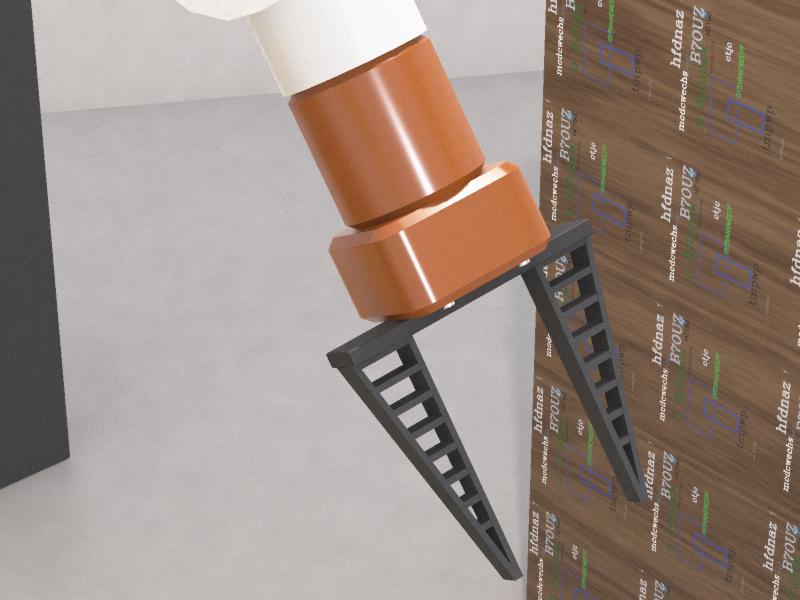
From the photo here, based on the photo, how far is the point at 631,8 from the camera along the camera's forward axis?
2.162m

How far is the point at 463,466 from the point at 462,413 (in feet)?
7.127

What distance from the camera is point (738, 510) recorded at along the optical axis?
90.01 inches

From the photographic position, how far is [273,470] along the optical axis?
292.1 cm

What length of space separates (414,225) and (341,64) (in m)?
0.061

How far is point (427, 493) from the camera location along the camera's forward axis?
2.880 meters

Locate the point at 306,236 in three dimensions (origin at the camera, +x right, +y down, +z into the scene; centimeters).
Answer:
(-13.4, -9.1, 342.7)

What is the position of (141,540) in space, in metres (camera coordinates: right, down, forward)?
(-0.303, 0.282, 2.798)

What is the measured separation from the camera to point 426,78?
0.837 m

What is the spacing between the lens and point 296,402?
3.052 metres

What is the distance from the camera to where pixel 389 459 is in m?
2.942

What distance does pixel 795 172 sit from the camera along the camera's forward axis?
6.808 ft

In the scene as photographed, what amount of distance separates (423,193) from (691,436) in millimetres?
1502

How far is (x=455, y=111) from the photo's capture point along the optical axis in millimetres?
846

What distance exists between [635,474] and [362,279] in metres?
0.130

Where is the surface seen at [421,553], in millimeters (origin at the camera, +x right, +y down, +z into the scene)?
(25, 294, 2776)

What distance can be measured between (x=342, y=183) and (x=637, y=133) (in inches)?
54.92

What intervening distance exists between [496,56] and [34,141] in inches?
51.84
